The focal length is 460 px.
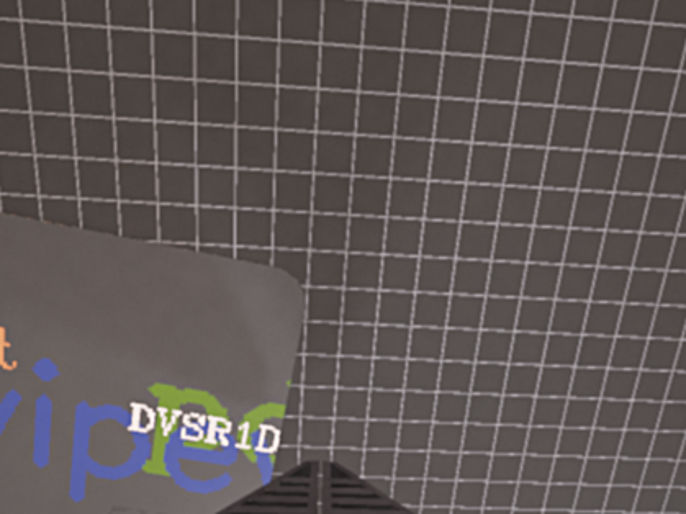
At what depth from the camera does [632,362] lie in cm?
11.7

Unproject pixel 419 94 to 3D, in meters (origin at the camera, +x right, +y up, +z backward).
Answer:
(0.016, 0.033, -0.103)

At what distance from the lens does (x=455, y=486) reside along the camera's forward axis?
0.391ft

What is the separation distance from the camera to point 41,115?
9.8 cm

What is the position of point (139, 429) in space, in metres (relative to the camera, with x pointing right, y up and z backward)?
(-0.051, -0.044, -0.110)

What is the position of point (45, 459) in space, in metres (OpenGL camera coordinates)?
(-0.076, -0.051, -0.109)

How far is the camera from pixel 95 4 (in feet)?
0.314

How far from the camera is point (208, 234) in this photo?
0.342 feet

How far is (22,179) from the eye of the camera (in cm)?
9.9

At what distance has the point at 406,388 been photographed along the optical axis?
0.114 metres

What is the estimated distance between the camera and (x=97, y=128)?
99 mm

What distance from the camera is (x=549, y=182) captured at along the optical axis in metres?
0.108
